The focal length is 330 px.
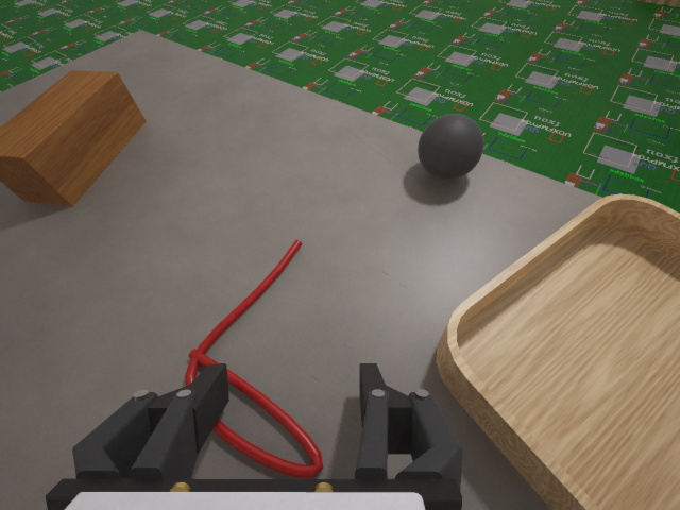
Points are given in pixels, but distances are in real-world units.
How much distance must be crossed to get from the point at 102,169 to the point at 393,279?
0.755 feet

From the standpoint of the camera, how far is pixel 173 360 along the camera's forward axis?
0.163 metres

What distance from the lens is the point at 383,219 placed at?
207mm

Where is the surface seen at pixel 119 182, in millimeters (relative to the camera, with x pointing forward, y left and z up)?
(242, 160, 53)

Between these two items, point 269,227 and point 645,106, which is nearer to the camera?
point 269,227

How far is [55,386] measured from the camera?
0.159 m

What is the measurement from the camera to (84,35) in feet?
6.825

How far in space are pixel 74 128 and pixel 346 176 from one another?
18.6 cm

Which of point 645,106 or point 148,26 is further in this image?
point 148,26

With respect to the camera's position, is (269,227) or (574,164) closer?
(269,227)

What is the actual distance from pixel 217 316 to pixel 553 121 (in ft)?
5.119

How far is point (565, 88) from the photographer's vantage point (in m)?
1.443

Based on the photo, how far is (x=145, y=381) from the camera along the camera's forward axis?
0.517 ft

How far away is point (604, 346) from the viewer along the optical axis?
152 millimetres

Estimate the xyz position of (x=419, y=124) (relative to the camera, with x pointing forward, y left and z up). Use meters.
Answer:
(1.356, -0.322, 0.529)

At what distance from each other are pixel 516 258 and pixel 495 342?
0.055 metres

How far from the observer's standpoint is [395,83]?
1548 millimetres
